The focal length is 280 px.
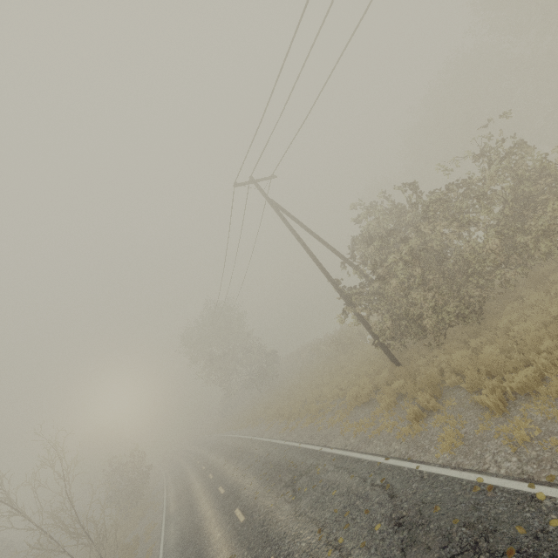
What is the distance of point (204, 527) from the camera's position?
40.6 ft

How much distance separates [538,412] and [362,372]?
9.98 m

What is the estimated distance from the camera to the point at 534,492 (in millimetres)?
4480

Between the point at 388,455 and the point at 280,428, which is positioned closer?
the point at 388,455

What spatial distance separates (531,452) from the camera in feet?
17.2

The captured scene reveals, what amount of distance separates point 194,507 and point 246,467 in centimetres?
387

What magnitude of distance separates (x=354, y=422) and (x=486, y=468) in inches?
248

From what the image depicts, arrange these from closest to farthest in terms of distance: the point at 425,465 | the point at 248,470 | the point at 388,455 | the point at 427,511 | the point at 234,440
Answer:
the point at 427,511 < the point at 425,465 < the point at 388,455 < the point at 248,470 < the point at 234,440

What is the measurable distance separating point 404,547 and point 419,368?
7.23m

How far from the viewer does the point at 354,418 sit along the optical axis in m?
12.0

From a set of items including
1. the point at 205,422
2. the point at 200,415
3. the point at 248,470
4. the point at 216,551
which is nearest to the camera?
the point at 216,551

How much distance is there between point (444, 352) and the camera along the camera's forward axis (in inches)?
415

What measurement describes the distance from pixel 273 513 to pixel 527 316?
1074cm

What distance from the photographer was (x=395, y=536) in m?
5.44

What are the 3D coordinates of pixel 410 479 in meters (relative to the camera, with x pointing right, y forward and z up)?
(3.07, 6.53, -4.68)

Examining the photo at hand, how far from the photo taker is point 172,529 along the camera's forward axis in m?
15.6

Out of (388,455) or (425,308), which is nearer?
(388,455)

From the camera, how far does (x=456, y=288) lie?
11.2 m

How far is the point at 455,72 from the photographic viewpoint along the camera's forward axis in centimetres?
3216

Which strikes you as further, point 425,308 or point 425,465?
point 425,308
